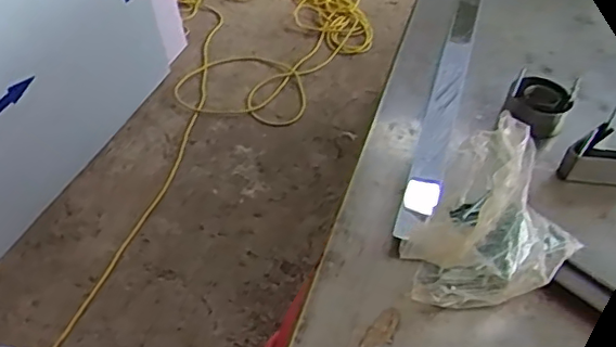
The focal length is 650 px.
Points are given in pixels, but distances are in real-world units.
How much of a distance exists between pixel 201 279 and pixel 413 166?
92.1cm

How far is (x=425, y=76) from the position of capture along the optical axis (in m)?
0.622

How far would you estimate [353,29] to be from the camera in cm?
225.7

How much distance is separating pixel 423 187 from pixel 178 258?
991mm

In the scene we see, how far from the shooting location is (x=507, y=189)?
0.432 meters

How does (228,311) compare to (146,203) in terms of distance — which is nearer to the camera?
(228,311)

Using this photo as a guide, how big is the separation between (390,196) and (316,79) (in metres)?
1.571

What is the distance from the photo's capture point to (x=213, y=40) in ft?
7.263

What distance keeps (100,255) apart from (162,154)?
1.165 feet

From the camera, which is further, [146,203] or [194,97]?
[194,97]

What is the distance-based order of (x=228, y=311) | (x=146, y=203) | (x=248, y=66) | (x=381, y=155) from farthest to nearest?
1. (x=248, y=66)
2. (x=146, y=203)
3. (x=228, y=311)
4. (x=381, y=155)

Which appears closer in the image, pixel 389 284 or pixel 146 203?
pixel 389 284

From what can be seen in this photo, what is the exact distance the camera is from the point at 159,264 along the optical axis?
1392 mm

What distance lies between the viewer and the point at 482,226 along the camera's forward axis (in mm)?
419

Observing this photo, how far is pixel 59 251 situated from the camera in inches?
55.14

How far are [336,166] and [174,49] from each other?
59.7 centimetres

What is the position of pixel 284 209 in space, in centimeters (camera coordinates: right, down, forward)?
(-5.5, 8.6, 154.8)

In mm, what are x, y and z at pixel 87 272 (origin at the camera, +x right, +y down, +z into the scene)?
(-462, 208, 1364)

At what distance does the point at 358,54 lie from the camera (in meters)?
2.136

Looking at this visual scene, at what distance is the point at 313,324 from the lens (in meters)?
0.416

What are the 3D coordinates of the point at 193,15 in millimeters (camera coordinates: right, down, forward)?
(-385, -531, 2192)

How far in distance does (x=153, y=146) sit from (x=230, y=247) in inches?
16.08

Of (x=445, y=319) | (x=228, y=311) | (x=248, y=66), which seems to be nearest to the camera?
(x=445, y=319)
